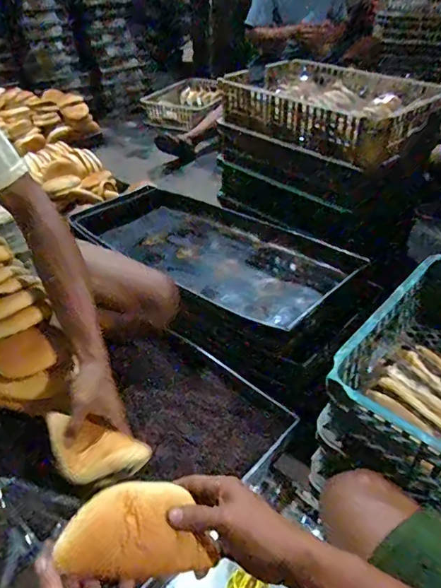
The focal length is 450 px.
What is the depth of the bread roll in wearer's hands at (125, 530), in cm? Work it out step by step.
Edges: (52, 555), (212, 543)
Physical size ≈ 15.4 cm
Apparent size = √((212 - 52)² + (555 - 543)²) = 160 px
Depth = focal length × physical size / apparent size = 450 × 15.4 / 160 = 43.3 cm
